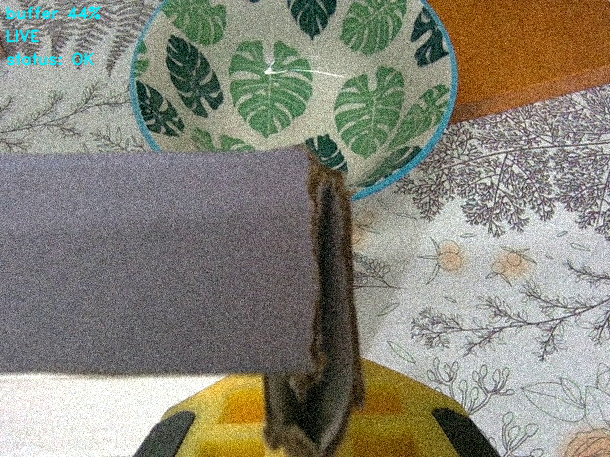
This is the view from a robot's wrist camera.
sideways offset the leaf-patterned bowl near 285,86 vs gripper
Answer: 11 mm left
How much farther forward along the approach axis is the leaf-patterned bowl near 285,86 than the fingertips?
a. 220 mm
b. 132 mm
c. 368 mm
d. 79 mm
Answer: b
